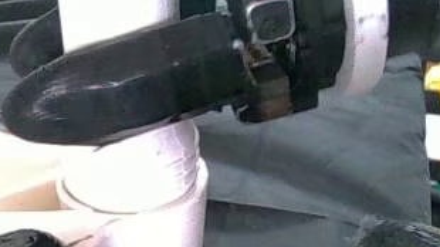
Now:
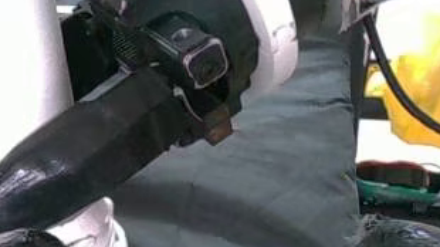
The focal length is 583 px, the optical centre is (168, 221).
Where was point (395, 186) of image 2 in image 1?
out of view
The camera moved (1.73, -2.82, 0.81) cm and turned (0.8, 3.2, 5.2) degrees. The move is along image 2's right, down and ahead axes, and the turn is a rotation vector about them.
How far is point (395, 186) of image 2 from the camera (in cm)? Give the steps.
Match in image 1: out of view, so can't triangulate
Depth by eye ~ 97.9 cm
